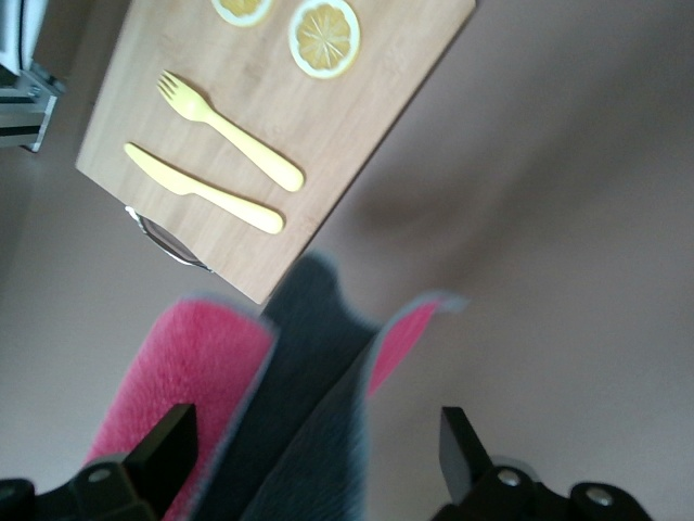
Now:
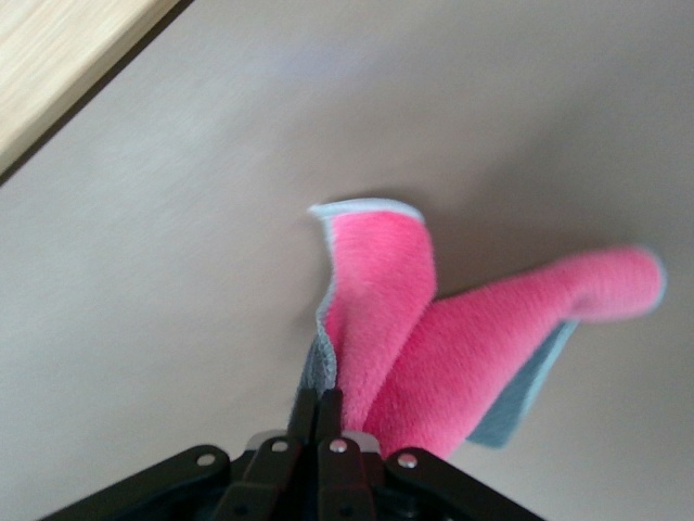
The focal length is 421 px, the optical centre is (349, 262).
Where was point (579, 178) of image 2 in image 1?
[611, 170]
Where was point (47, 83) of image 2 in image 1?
[330, 195]
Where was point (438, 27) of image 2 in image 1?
[506, 118]
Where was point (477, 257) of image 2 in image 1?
[559, 228]
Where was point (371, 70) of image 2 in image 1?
[475, 148]
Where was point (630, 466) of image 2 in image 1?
out of view
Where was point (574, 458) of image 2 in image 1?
[663, 342]
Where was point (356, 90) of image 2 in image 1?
[469, 159]
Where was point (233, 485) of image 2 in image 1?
on the gripper
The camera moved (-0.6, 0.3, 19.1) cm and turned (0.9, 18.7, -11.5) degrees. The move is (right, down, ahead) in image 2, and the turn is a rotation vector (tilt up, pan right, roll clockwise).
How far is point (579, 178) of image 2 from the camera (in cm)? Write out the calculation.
Same point in image 1: (611, 170)
Lens distortion: small
With the camera's turn undone = (611, 170) rotated by (-0.9, -18.7, 11.5) degrees = (458, 223)
Disparity in x = 458 - 579 = -121 px
Pixels from centre = 458 - 349 = 109 px
Depth = (focal length * move right - pixels from centre * move ahead) / disparity = (421 * (-0.6) - 109 * 19.1) / (-121) = (-252.6 - 2081.9) / (-121) = -2334.5 / (-121) = 19.3 cm
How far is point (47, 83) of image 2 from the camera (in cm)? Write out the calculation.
Same point in image 1: (330, 195)
Lens distortion: small
With the camera's turn undone = (330, 195) rotated by (-0.9, -18.7, 11.5) degrees = (201, 181)
Disparity in x = 201 - 47 = 154 px
Pixels from centre = 201 - 349 = -148 px
Depth = (focal length * move right - pixels from centre * move ahead) / disparity = (421 * (-0.6) - (-148) * 19.1) / 154 = (-252.6 - (-2826.8)) / 154 = 2574.2 / 154 = 16.7 cm
